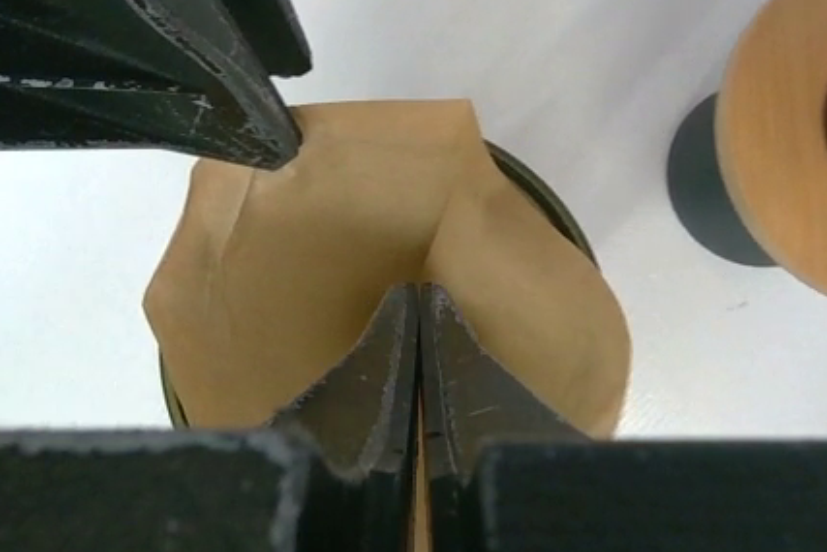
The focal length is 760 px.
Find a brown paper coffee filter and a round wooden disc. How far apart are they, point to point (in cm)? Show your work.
Brown paper coffee filter: at (275, 270), depth ≈ 17.1 cm
Round wooden disc: at (824, 231), depth ≈ 23.4 cm
Difference across the image ≈ 15.8 cm
Depth difference = 23.4 - 17.1 = 6.3 cm
Distance = √(difference across the image² + depth difference²) = √(15.8² + 6.3²) = 17.0 cm
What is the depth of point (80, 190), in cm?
39.9
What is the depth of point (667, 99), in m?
0.38
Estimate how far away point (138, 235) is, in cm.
39.5
